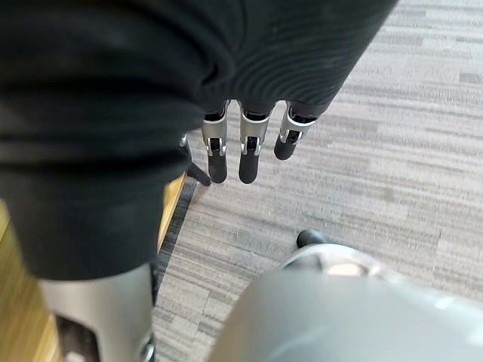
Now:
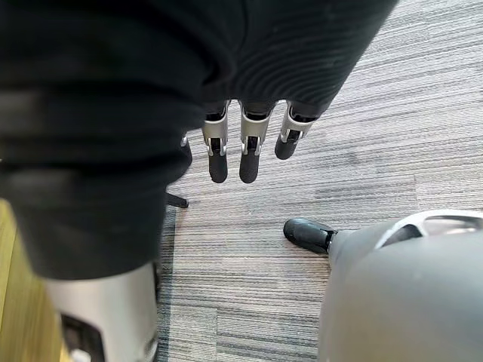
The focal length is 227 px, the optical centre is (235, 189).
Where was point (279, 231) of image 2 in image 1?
[293, 239]
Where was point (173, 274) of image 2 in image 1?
[175, 244]
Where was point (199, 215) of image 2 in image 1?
[218, 197]
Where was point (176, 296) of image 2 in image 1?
[173, 266]
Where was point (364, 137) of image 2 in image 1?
[406, 178]
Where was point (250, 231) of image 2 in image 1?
[265, 229]
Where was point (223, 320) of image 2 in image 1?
[212, 304]
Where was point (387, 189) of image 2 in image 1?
[411, 235]
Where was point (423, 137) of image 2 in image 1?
[461, 198]
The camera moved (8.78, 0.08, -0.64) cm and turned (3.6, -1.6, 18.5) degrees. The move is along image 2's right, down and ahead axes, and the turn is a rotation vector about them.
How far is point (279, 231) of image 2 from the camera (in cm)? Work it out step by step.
Same point in image 1: (293, 239)
Lens distortion: small
Without the rotation = (293, 239) rotated by (-3.6, 1.6, -18.5) degrees = (316, 232)
Shift in x = 316 − 279 = 37 px
Pixels from centre = 316 − 235 = 81 px
Depth = (focal length × move right − pixels from centre × move ahead) ÷ shift = (227 × 8.78 − 81 × (-0.64)) ÷ 37 = (1993.06 − (-51.84)) ÷ 37 = 2044.9 ÷ 37 = 55.3 cm
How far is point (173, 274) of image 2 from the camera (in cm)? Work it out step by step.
Same point in image 1: (175, 244)
Lens distortion: small
Without the rotation = (175, 244) rotated by (-3.6, 1.6, -18.5) degrees = (204, 274)
Shift in x = 204 − 173 = 31 px
Pixels from centre = 204 − 235 = -31 px
Depth = (focal length × move right − pixels from centre × move ahead) ÷ shift = (227 × 8.78 − (-31) × (-0.64)) ÷ 31 = (1993.06 − 19.84) ÷ 31 = 1973.22 ÷ 31 = 63.7 cm
